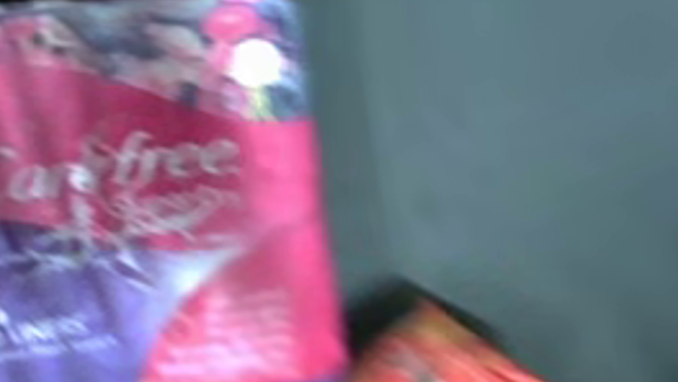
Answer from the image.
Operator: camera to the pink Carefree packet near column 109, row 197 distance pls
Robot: 22.1 cm
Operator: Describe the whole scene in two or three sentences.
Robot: A pink and purple Carefree packet with a floral pattern along its top fills the left side of the blurry photo. An orange and black item is partly visible at the bottom edge, and the rest is a plain grey-green surface.
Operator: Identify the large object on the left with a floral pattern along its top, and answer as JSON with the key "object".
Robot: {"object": "Carefree packet"}
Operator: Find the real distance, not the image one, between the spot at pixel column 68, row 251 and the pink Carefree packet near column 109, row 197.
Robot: 1.8 cm
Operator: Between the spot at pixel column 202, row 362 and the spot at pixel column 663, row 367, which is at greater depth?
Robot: The spot at pixel column 663, row 367
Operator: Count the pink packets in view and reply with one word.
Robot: One
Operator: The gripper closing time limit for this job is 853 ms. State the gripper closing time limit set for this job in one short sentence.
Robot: The gripper closing time limit is 853 ms.
